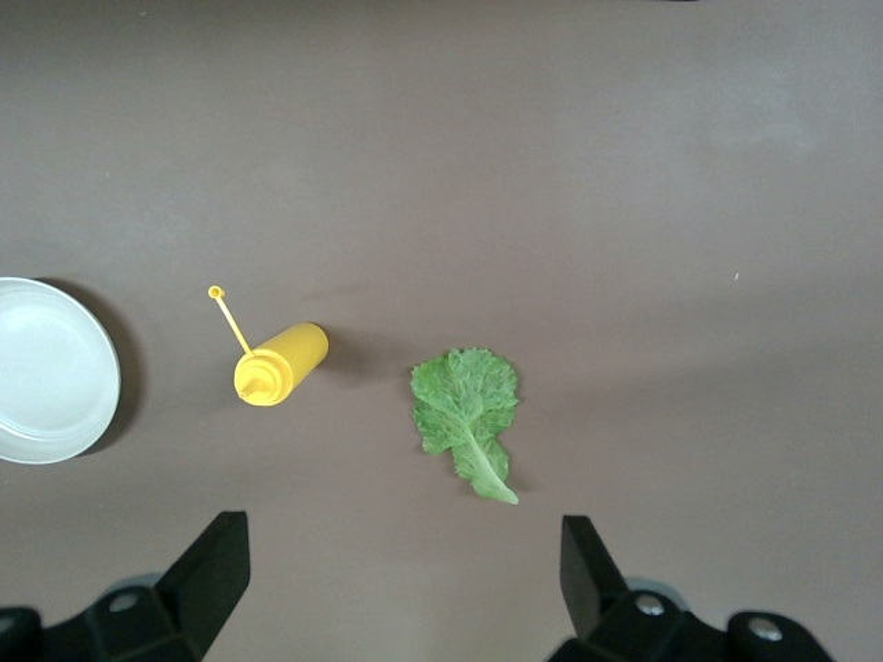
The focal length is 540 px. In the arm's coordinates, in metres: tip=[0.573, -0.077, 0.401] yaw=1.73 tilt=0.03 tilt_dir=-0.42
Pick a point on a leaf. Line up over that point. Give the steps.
Leaf: at (469, 406)
Spot straight below the gripper: (437, 335)
Error right in the picture ≈ 0.032 m
Error up in the picture ≈ -0.071 m
Picture right, in the arm's axes = (cos(yaw), sin(yaw)) = (cos(1.73), sin(1.73)) = (-0.159, 0.987)
Picture up, in the arm's axes = (-sin(yaw), cos(yaw)) = (-0.987, -0.159)
Move = error right × picture right + error up × picture up = 0.032 × (-0.159, 0.987) + (-0.071) × (-0.987, -0.159) = (0.065, 0.043) m
New position = tip + move = (0.573, -0.077) + (0.065, 0.043) = (0.638, -0.034) m
Length of the move = √(0.065² + 0.043²) = 0.078 m
Lined up before moving (within 0.02 m)? 0.078 ≥ 0.02, so no
